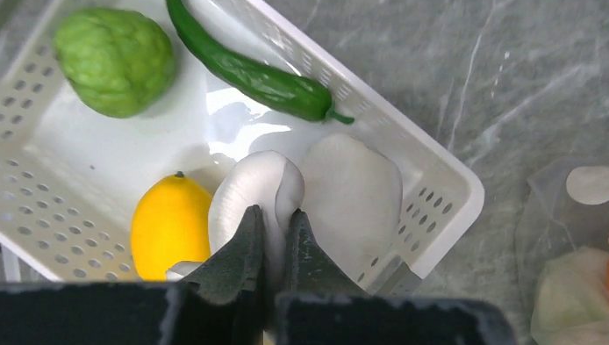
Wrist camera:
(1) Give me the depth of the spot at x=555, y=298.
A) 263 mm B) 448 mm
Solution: A
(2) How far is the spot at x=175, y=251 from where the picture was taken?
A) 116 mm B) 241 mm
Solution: B
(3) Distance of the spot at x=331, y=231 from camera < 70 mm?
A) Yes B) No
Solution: B
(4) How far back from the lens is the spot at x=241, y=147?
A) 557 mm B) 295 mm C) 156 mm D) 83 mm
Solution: B
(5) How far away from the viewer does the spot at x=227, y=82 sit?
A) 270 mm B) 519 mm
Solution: A
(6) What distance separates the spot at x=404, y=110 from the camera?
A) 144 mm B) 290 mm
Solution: B
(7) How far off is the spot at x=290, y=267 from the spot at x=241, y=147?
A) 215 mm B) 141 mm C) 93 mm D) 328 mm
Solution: A
